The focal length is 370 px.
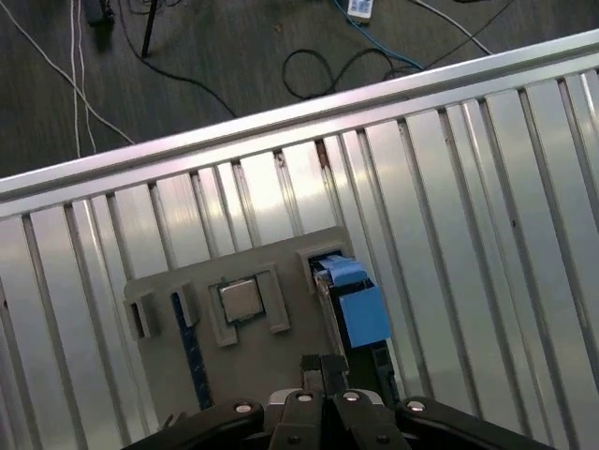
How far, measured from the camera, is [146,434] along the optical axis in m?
0.334

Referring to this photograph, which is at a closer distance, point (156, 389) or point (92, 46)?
point (156, 389)

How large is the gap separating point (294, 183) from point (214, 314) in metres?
0.137

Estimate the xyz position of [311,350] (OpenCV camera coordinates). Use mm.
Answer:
(12, 107, 331)

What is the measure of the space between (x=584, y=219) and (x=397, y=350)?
217mm

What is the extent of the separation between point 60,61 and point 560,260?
1.443 metres

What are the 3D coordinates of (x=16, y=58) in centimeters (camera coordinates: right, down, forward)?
(-91.2, -55.3, 119.3)

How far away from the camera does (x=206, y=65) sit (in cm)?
119.4

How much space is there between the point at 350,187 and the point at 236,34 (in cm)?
106.5

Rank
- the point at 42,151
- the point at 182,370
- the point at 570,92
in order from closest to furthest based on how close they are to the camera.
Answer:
1. the point at 182,370
2. the point at 570,92
3. the point at 42,151

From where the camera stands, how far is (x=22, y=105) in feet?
3.906

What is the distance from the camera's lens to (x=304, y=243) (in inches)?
13.13

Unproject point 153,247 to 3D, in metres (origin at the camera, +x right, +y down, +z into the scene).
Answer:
(-0.133, 0.017, 0.341)

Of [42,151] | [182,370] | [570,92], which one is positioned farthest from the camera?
[42,151]

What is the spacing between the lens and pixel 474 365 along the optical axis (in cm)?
34.4

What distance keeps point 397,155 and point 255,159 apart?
13.3cm

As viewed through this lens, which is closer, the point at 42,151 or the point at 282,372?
the point at 282,372

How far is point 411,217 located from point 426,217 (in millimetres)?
15

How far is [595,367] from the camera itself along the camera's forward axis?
1.137ft

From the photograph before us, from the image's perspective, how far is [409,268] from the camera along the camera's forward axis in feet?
1.132

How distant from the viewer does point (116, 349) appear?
1.110 feet

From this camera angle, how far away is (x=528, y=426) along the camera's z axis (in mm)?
344
